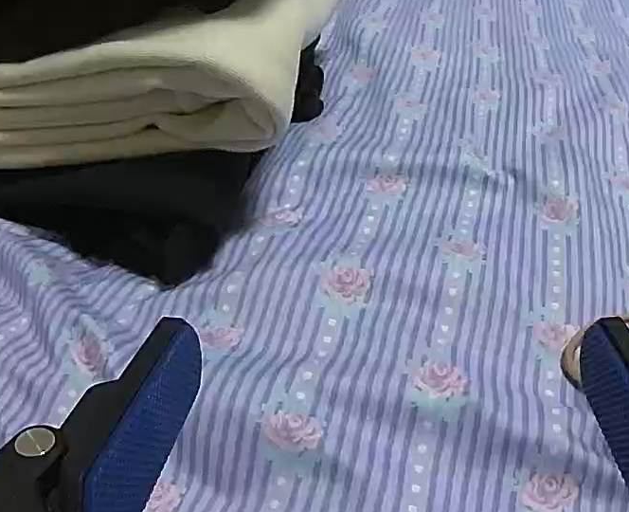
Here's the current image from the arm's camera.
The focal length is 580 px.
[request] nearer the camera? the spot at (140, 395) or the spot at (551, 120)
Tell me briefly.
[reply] The nearer one is the spot at (140, 395).
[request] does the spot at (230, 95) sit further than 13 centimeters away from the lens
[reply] Yes
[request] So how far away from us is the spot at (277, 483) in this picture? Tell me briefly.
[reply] Its depth is about 20.7 centimeters.
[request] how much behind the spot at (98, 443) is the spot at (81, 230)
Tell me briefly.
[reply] Around 22.1 centimeters deeper.
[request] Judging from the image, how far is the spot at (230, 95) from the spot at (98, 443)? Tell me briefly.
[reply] Straight line: 20.7 centimeters.
